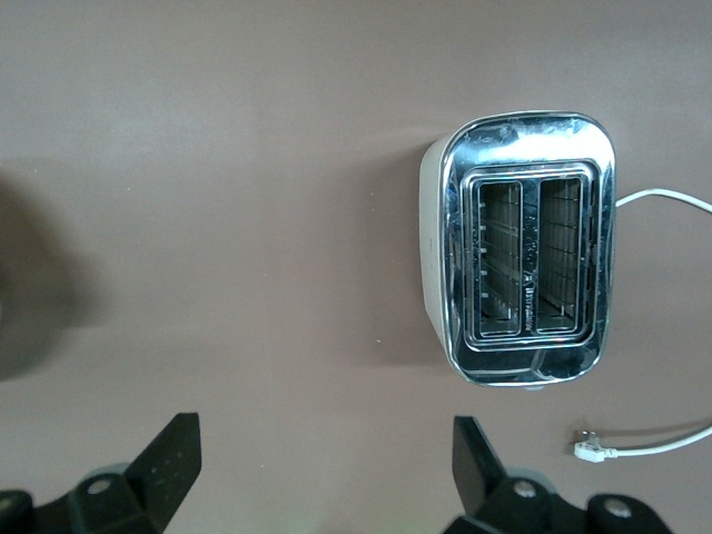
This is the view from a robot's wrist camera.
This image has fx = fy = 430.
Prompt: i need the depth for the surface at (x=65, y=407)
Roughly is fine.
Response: 601 millimeters.

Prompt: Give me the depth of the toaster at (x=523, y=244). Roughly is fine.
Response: 377 millimeters.

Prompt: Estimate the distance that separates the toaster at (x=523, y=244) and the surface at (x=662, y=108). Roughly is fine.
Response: 322 millimeters.

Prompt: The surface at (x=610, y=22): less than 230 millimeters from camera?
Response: No.

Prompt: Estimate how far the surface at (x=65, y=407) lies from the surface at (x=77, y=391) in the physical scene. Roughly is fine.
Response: 33 millimeters.

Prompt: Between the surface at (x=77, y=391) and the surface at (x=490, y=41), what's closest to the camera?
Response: The surface at (x=490, y=41).

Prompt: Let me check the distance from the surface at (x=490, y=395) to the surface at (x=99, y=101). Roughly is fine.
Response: 635 millimeters.

